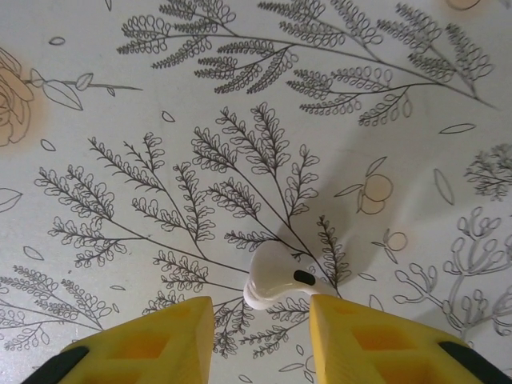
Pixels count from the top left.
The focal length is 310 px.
What horizontal-and-vertical displacement aligns the gripper with the earbud at (x=276, y=275)? -> Right: 0.5 cm, up: 0.2 cm.
Measured only along the gripper's pointing direction, how far away from the fingertips is the earbud at (x=276, y=275)? -> 1.3 cm.
